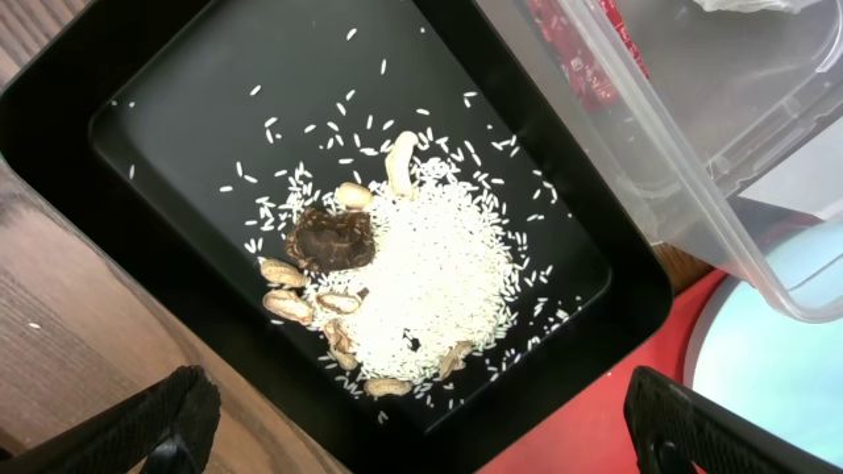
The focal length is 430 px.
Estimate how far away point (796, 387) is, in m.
0.274
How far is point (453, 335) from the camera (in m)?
0.241
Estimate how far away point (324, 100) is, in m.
0.210
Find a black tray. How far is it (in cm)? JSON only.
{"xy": [160, 217], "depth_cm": 21.5}
